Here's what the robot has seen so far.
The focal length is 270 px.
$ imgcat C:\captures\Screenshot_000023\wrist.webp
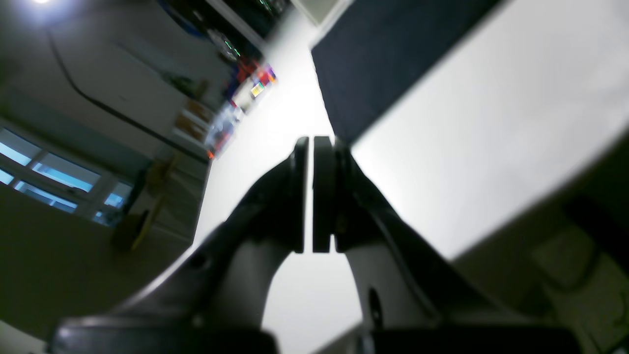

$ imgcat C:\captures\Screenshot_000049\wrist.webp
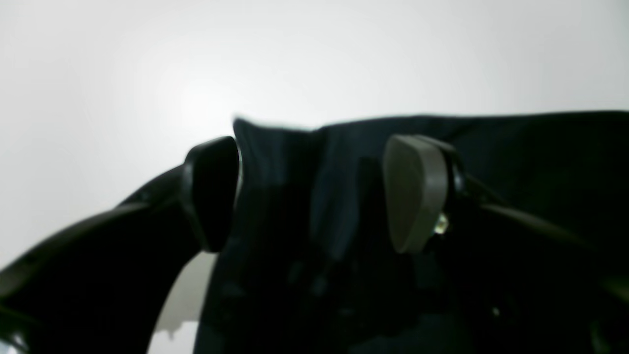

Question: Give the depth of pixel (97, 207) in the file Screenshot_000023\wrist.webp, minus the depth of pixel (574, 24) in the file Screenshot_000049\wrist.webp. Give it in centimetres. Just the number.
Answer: 229.3

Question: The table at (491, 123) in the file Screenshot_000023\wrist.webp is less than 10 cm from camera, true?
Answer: no

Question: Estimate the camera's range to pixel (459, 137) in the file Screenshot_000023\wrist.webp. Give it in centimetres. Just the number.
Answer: 25.5

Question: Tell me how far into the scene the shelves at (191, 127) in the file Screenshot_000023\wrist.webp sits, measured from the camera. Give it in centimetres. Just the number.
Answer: 316.1

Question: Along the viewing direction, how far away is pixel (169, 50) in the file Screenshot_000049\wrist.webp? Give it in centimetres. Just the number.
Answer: 15.7

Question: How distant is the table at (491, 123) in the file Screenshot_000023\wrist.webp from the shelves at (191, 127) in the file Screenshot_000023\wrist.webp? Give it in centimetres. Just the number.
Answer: 342.1

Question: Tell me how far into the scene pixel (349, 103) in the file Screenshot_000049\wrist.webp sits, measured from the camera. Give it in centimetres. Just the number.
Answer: 15.7

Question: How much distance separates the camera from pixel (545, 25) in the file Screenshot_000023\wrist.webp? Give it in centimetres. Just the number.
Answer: 23.9

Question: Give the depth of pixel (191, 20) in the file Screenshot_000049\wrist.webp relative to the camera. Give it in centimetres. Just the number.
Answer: 16.1

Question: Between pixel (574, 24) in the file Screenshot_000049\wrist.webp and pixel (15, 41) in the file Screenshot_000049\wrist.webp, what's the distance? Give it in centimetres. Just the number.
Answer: 35.2

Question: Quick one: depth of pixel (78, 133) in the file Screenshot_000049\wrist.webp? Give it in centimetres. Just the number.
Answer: 14.7

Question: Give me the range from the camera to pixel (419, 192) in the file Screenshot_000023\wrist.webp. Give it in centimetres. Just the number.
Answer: 26.0

